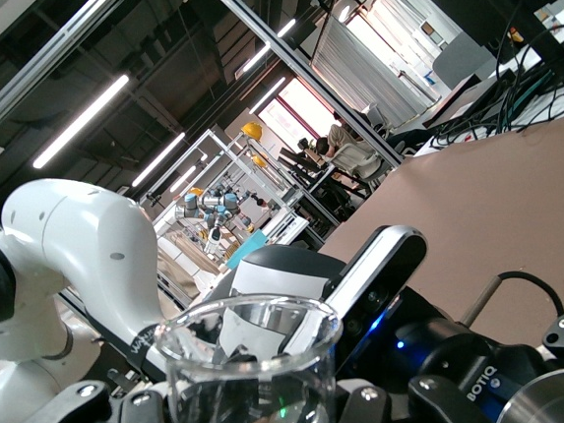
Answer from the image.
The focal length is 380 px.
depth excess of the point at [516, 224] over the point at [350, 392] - 39.7 centimeters
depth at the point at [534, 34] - 75.3 centimeters
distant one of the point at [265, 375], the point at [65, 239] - the point at [65, 239]
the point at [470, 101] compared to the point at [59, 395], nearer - the point at [59, 395]
